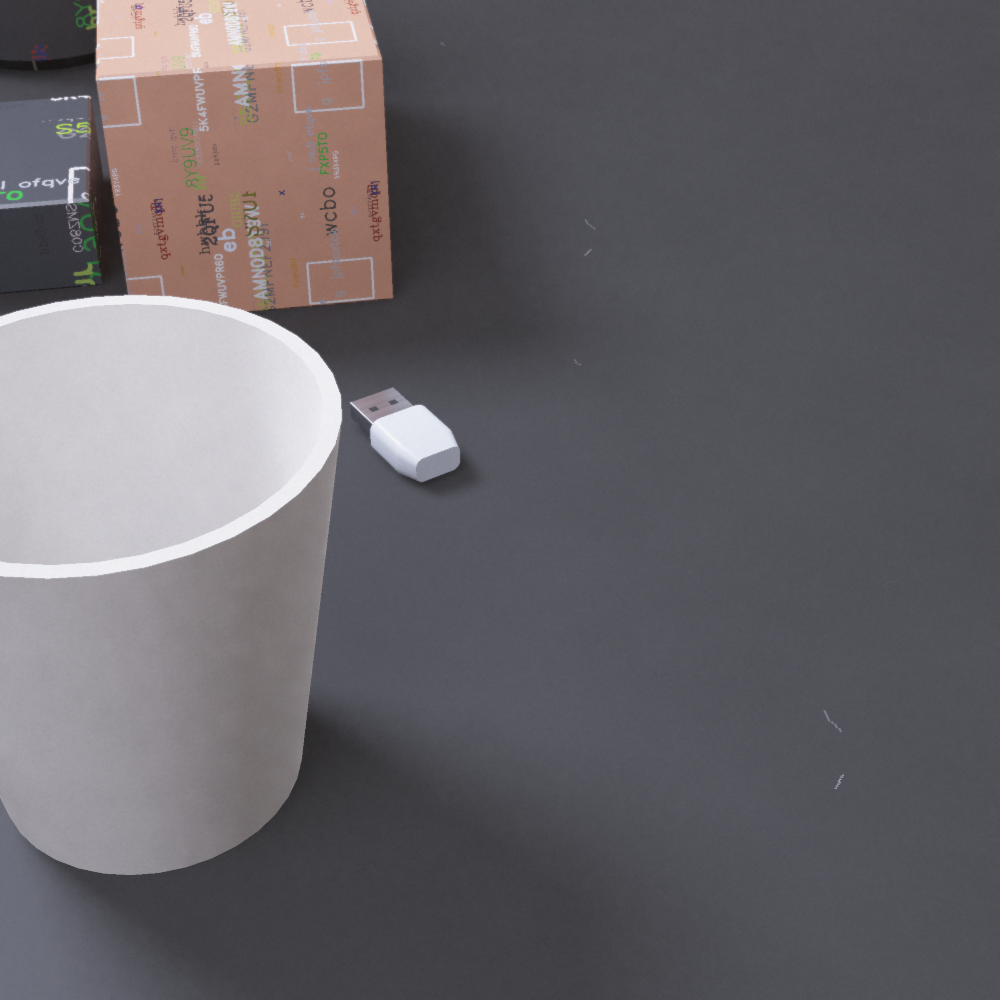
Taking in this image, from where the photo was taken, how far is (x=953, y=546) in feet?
1.264

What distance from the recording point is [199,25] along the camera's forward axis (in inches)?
17.44

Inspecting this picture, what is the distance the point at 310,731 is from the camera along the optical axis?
341 mm

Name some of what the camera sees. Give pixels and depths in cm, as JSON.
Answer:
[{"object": "plug", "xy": [406, 435], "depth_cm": 40.4}]

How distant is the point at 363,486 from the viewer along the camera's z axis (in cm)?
40.3

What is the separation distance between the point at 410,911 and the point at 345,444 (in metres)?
0.141

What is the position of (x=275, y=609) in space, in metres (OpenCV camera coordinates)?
(-0.036, 0.018, 0.284)

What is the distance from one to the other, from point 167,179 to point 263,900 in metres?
0.201

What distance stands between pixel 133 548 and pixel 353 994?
98 mm

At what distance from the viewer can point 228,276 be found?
1.496ft

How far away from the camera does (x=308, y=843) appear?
31.8cm

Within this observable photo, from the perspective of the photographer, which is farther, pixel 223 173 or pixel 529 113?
pixel 529 113

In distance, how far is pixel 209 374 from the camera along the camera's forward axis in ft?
1.051

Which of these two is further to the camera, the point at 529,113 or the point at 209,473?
the point at 529,113

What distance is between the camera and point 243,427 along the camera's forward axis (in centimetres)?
32.2

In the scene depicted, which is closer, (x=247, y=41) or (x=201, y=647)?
(x=201, y=647)

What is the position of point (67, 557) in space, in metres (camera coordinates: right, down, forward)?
(-0.082, 0.011, 0.335)

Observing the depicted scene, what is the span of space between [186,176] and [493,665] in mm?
159
